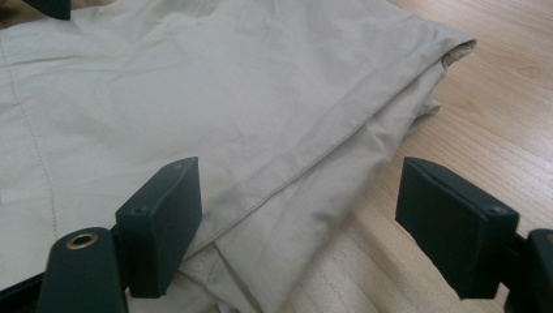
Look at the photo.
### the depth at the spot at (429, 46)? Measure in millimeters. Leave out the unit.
130

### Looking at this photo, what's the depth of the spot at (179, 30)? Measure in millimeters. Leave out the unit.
168

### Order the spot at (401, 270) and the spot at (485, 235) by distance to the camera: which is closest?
spot at (485, 235)

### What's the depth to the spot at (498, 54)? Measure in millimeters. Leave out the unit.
193

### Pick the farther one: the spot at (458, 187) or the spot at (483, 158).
spot at (483, 158)

